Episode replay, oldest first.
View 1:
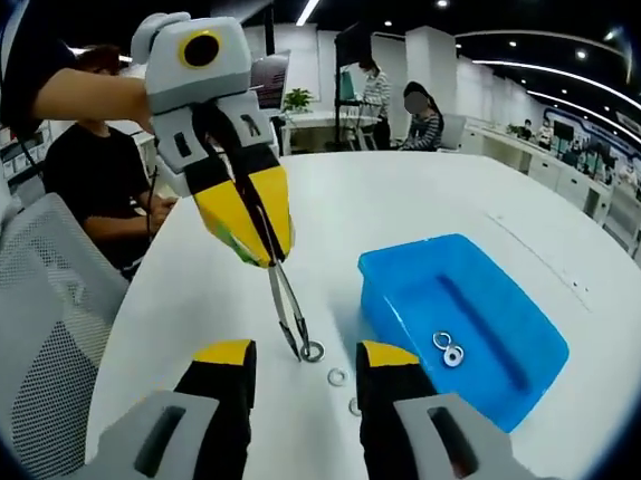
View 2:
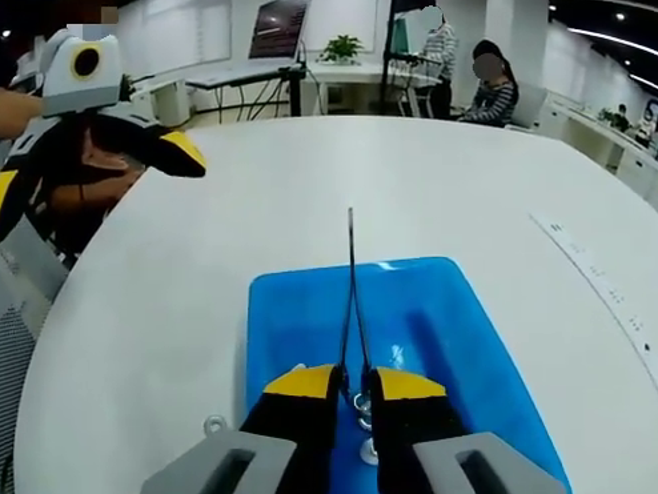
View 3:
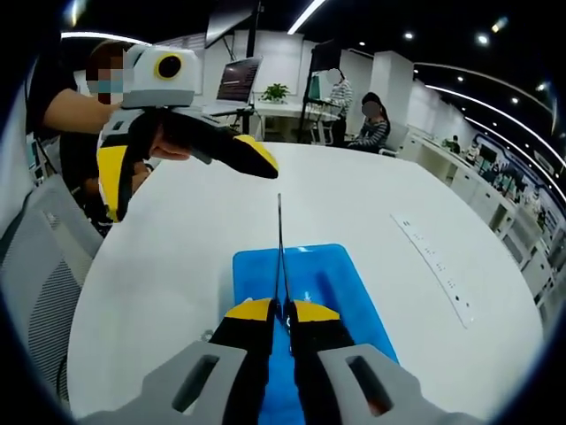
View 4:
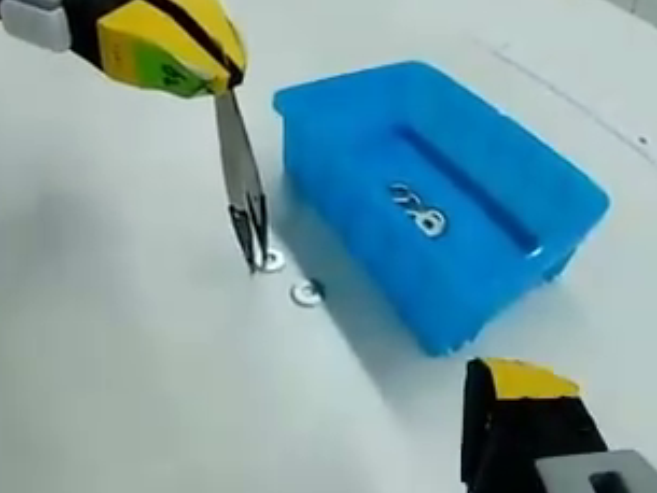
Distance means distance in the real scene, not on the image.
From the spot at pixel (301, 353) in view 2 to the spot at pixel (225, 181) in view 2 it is 0.276 m.
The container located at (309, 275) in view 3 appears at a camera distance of 0.223 m.
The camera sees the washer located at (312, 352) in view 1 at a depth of 0.170 m.
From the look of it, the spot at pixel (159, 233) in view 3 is 0.253 m from the camera.
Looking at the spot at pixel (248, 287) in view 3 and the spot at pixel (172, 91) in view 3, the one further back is the spot at pixel (248, 287) in view 3.
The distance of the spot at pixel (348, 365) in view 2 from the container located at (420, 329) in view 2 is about 0.056 m.
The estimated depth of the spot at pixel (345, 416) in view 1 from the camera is 0.125 m.
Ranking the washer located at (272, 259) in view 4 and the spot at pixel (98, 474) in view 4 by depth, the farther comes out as the washer located at (272, 259) in view 4.
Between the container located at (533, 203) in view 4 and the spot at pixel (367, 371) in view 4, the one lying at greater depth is the container located at (533, 203) in view 4.
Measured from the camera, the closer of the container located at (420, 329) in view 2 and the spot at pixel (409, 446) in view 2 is the spot at pixel (409, 446) in view 2.
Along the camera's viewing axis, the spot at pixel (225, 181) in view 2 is 0.363 m out.
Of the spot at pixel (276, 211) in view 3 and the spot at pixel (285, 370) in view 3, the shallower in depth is the spot at pixel (285, 370) in view 3.
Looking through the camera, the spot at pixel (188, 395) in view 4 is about 0.179 m away.
